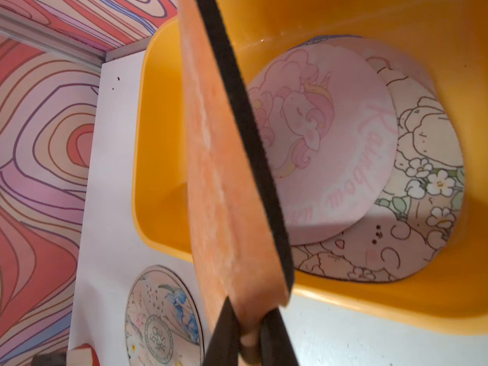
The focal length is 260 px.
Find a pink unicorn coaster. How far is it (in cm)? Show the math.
Pixel: (320, 97)
Opposite edges: (305, 45), (355, 221)
Apparent size = sqrt((355 - 305)^2 + (221 - 45)^2) = 183 px
Physical size ≈ 16.4 cm
Depth = focal length * physical size / apparent size = 260 * 16.4 / 183 = 23.3 cm
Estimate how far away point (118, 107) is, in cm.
49.6
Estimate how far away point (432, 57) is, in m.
0.210
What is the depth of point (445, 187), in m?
0.185
